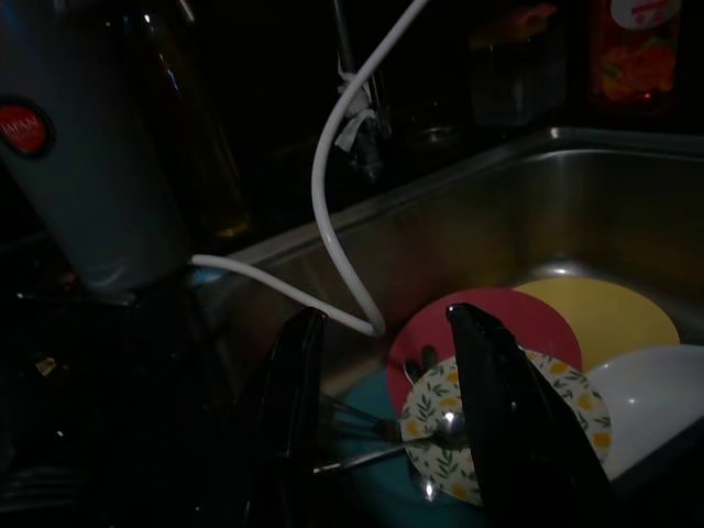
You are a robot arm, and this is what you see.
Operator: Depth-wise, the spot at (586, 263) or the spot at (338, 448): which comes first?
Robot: the spot at (338, 448)
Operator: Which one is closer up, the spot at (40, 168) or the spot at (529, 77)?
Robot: the spot at (40, 168)
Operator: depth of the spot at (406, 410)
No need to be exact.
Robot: about 463 mm
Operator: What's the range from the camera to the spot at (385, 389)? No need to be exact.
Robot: about 523 mm
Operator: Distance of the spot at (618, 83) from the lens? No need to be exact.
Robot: about 557 mm
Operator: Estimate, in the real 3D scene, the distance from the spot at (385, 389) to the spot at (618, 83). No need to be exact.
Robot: about 473 mm
